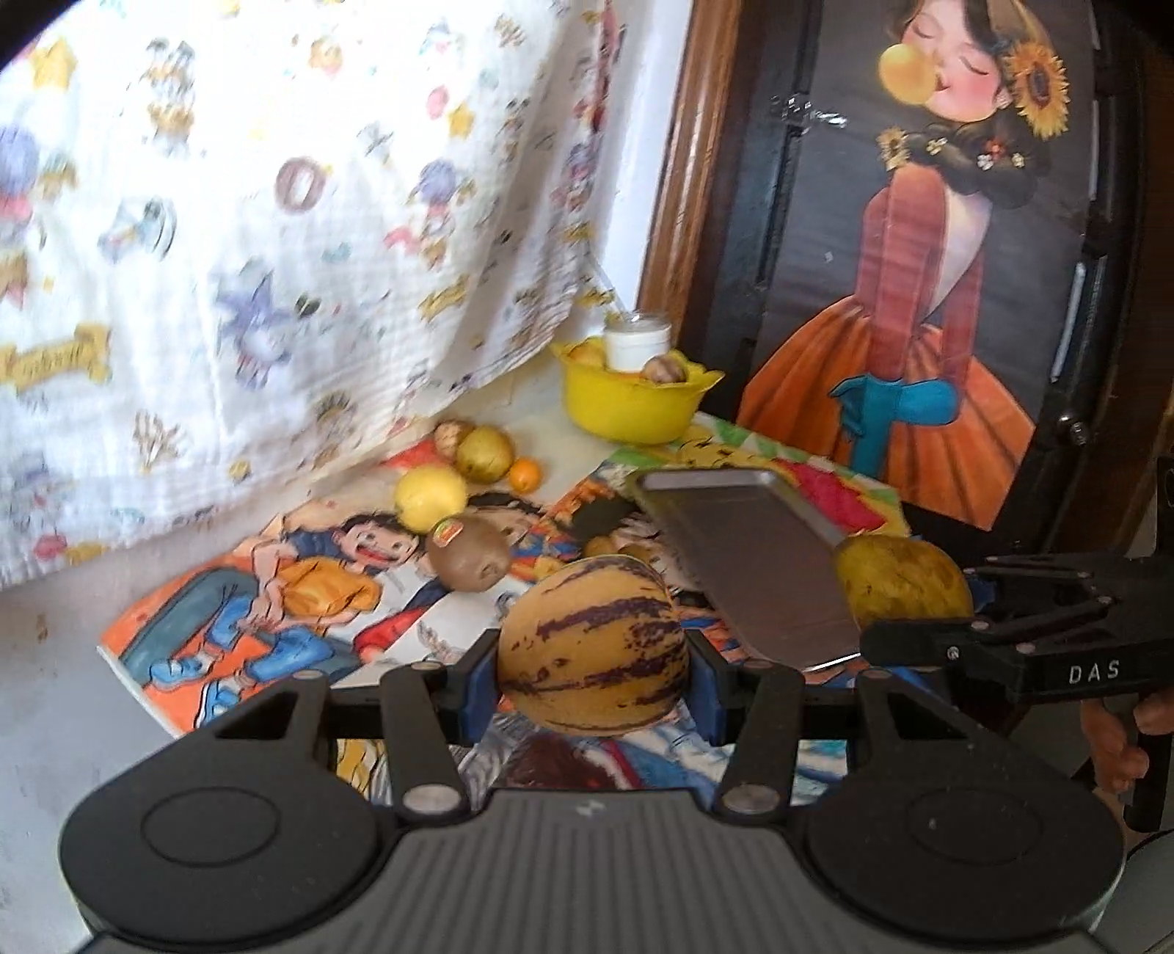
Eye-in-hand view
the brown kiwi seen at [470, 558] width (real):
2.0 inches
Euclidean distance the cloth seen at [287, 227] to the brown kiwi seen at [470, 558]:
9.5 inches
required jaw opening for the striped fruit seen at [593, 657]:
1.8 inches
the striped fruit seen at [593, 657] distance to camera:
4.7 inches
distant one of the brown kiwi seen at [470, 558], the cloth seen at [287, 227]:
the brown kiwi
